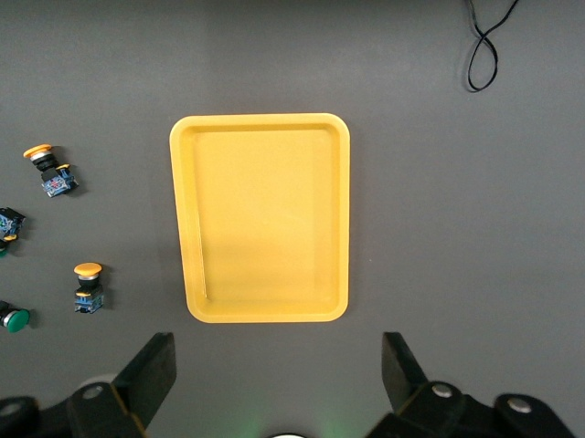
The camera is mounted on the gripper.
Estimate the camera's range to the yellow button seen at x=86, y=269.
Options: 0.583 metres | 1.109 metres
0.583 metres
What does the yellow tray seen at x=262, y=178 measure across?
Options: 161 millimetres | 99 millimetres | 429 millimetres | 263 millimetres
263 millimetres
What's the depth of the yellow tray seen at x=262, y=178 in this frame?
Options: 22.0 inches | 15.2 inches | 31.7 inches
22.0 inches
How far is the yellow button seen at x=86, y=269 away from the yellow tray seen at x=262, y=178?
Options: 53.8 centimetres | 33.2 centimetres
33.2 centimetres
